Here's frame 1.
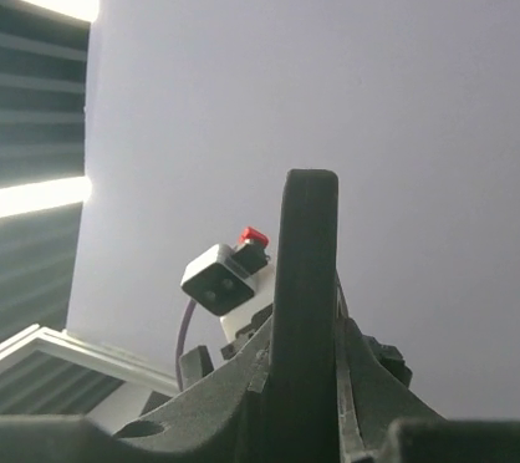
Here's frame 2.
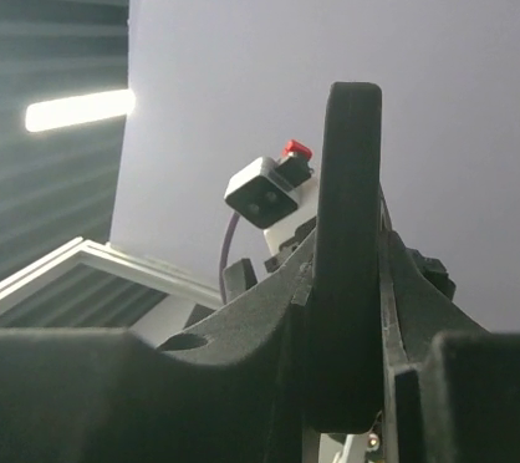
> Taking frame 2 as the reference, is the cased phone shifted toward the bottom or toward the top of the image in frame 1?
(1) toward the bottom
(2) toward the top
(1) toward the bottom
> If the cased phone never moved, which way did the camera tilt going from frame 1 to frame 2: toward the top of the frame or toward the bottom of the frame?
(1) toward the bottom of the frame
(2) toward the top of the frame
(1) toward the bottom of the frame
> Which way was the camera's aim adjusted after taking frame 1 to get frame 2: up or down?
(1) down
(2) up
(1) down
